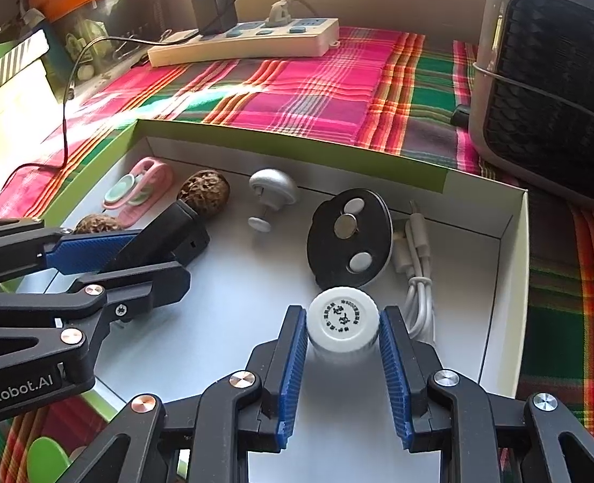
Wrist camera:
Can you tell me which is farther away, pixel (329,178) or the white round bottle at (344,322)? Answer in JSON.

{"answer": "pixel (329,178)"}

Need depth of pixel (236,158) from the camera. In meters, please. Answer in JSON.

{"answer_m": 0.188}

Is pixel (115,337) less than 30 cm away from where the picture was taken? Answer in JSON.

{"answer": true}

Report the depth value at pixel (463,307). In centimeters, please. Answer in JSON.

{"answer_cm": 12.7}

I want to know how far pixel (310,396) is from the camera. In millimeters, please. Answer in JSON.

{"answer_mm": 118}

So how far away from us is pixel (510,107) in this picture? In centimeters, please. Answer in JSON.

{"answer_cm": 13.5}

